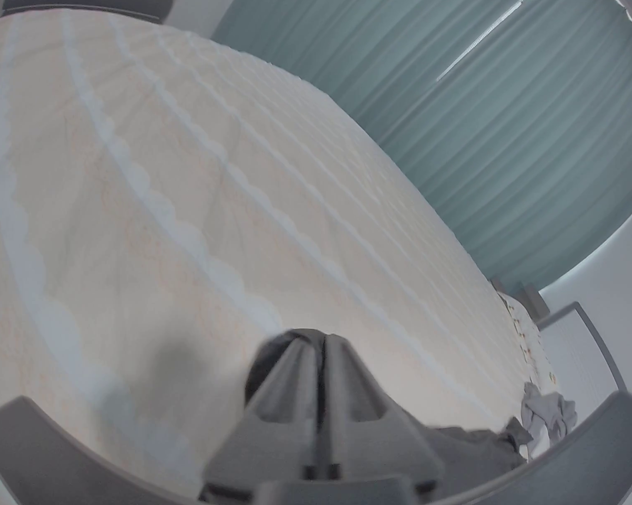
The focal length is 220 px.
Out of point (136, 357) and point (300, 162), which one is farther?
point (300, 162)

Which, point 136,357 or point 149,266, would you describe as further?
point 149,266

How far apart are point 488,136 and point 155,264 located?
5.097 ft

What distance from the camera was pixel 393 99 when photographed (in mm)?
1058

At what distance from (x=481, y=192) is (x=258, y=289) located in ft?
4.998

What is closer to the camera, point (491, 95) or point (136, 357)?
point (136, 357)

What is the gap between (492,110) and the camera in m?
0.859

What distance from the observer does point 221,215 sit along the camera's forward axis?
135mm

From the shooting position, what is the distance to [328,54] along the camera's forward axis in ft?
3.414

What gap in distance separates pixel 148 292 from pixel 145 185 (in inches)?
2.69

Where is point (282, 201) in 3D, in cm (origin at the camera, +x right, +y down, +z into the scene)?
(-3.0, -4.5, 18.6)

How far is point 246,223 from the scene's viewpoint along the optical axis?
14.7 centimetres

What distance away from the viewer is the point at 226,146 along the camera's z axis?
0.577ft

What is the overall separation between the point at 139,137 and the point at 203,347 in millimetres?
149

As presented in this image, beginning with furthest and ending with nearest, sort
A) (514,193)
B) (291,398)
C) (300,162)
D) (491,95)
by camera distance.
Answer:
(514,193) > (491,95) > (300,162) > (291,398)

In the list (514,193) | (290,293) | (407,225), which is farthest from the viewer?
(514,193)

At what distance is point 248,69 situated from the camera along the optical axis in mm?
348

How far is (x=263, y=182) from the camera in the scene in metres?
0.185

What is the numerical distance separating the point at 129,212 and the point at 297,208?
0.135 meters

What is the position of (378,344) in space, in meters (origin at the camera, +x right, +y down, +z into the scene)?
(0.050, 0.076, 0.166)

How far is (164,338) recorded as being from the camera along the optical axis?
79 millimetres

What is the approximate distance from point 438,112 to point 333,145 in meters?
1.100

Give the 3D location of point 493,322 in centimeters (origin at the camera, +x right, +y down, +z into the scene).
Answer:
(56.6, 23.9, 55.9)
